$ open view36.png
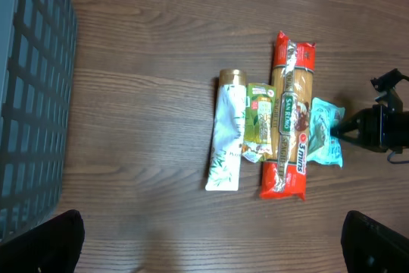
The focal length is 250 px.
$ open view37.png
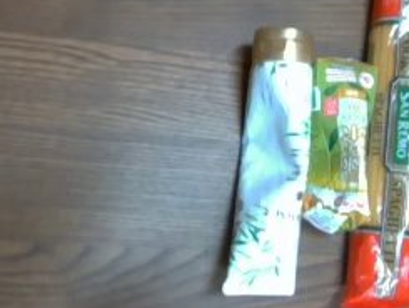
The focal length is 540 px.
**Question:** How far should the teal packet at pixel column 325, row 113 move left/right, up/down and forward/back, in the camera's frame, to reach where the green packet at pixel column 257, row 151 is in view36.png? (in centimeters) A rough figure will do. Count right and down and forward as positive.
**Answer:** -15, +7, -5

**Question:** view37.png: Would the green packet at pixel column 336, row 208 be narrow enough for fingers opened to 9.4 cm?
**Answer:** yes

